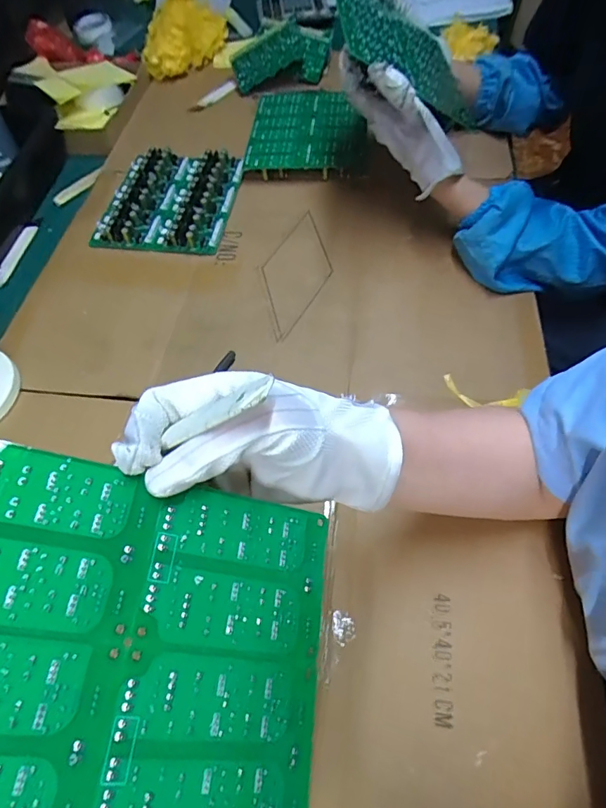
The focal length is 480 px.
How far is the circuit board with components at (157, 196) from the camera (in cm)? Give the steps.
Edge pixels: (90, 244), (242, 161)
Real size ≈ 24.5 cm
Size in pixels = sqrt((242 - 90)^2 + (244 - 161)^2) = 173 px
Depth = focal length * real size / size in pixels = 480 * 24.5 / 173 = 68.0 cm
